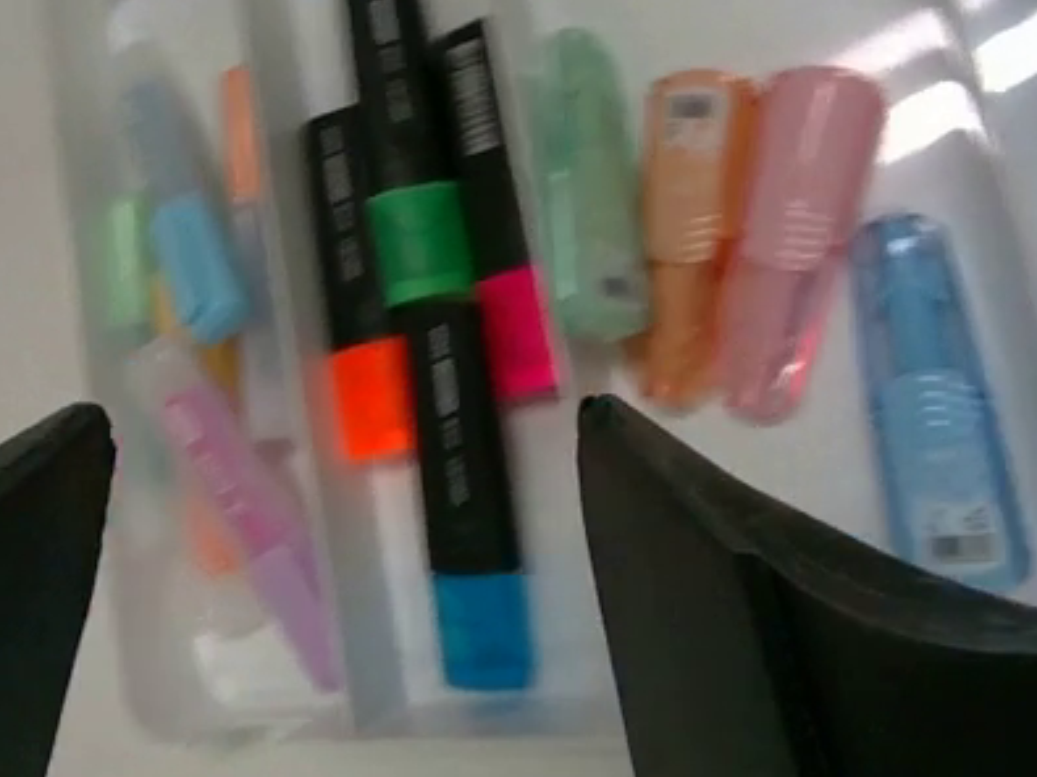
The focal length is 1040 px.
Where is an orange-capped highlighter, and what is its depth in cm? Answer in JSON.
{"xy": [699, 111], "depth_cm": 26.3}
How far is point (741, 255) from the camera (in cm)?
25.4
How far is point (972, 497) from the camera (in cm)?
22.7
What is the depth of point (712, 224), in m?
0.258
